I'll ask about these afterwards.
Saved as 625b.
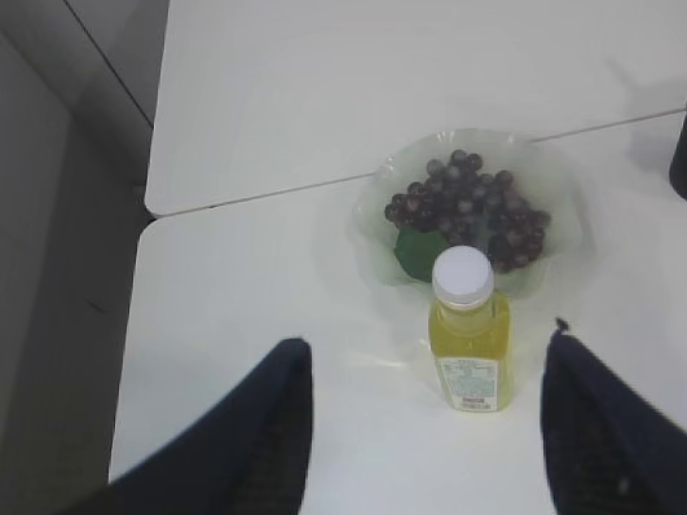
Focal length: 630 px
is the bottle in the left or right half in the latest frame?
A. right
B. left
A
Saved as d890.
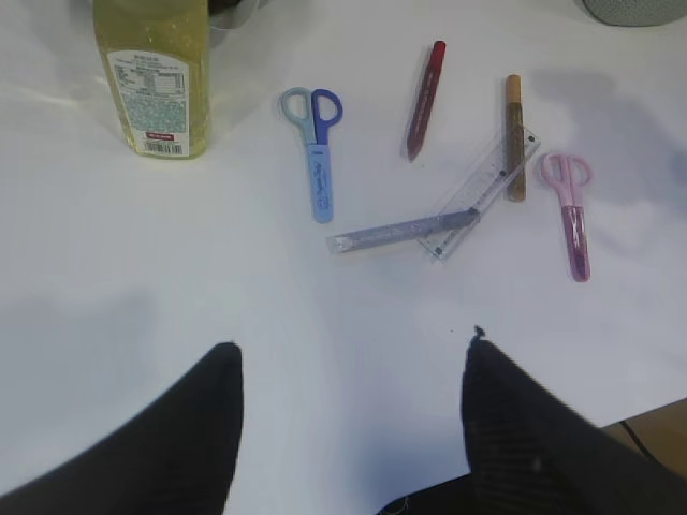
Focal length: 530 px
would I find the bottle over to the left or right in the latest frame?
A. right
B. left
B
